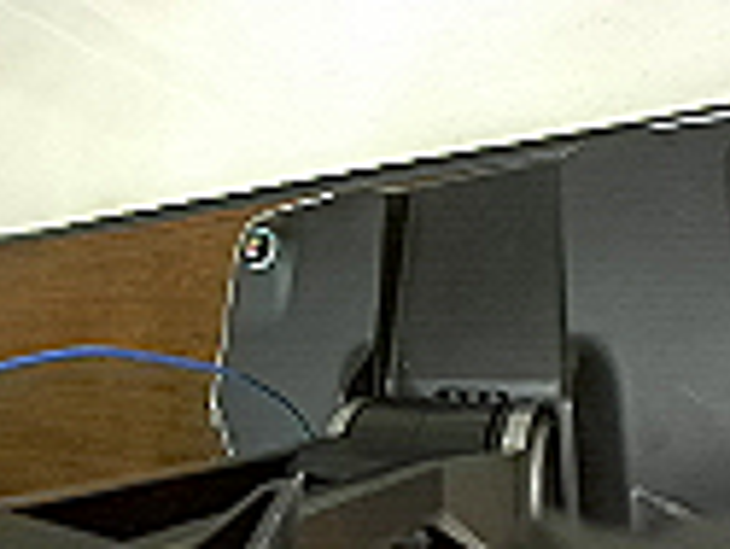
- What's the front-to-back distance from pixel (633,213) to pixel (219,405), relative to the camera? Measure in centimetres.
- Approximately 20.7 cm.
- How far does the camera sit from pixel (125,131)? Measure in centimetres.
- Estimated at 132.5 cm.
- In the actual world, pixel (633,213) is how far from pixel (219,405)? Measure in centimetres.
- Estimated: 49.2 cm.
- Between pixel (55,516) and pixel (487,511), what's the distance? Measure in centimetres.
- My estimate is 23.1 cm.
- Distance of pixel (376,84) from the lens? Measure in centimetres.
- Approximately 97.3 cm.
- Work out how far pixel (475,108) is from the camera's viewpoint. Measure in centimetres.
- 85.2 cm or so.
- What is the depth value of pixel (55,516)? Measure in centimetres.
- About 22.0 cm from the camera.
